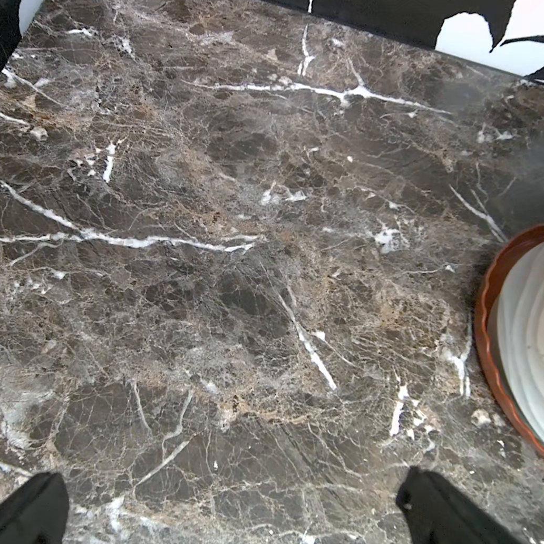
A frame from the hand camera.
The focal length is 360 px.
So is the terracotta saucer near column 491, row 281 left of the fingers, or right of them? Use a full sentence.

In this image, the terracotta saucer near column 491, row 281 sits on the gripper's right.

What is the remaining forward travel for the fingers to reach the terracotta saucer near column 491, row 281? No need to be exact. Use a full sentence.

Looking down the gripper's axis, the fingertips are behind the terracotta saucer near column 491, row 281 by 8 inches.

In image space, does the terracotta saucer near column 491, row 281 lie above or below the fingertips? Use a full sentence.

In the 2D image, the terracotta saucer near column 491, row 281 is above the fingertips.

